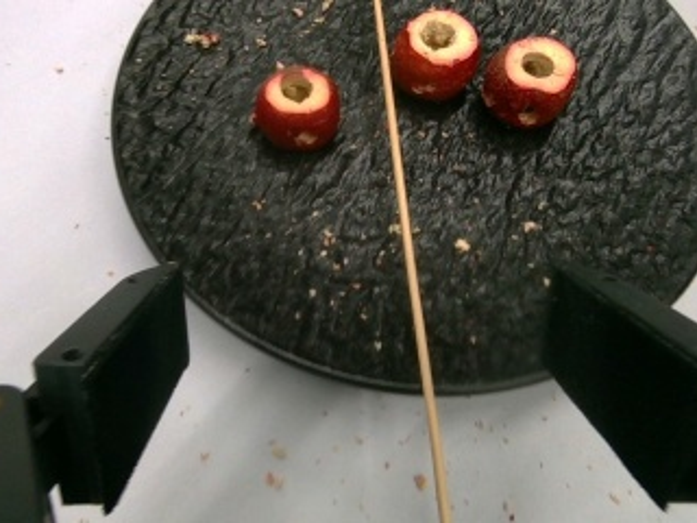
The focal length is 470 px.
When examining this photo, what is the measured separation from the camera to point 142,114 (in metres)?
0.157

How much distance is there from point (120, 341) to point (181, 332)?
24 mm

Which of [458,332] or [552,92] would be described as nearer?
[458,332]

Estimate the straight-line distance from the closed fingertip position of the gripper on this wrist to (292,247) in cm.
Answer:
4.3

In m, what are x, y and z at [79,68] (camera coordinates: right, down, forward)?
(-0.112, -0.081, 0.189)

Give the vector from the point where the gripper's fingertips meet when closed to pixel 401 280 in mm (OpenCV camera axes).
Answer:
(15, -2, 35)

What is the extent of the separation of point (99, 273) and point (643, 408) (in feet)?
0.513

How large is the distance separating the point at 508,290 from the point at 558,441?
0.157ft

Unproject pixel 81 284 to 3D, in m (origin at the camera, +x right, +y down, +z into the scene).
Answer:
(-0.092, 0.008, 0.156)

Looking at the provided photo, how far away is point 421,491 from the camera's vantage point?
13.9 cm

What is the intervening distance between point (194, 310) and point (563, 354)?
11.0 centimetres

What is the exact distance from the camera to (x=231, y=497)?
0.444 feet

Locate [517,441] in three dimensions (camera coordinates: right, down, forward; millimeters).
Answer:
(51, 54, 146)

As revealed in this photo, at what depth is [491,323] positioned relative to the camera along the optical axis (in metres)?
0.140

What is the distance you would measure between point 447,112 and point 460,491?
0.424 feet

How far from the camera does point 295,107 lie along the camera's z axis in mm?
154

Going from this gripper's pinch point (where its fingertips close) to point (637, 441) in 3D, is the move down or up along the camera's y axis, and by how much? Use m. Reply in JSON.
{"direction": "down", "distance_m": 0.022}

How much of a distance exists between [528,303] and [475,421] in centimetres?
3.9

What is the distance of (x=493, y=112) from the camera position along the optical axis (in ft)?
0.567

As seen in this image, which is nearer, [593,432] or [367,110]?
[593,432]

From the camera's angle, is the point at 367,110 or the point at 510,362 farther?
the point at 367,110

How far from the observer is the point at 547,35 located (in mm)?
190

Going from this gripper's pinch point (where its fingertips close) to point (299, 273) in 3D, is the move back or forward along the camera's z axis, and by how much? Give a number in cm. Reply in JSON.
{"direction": "forward", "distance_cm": 3.2}

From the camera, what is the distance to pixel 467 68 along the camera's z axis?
0.551ft

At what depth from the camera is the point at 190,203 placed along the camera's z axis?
5.87 inches
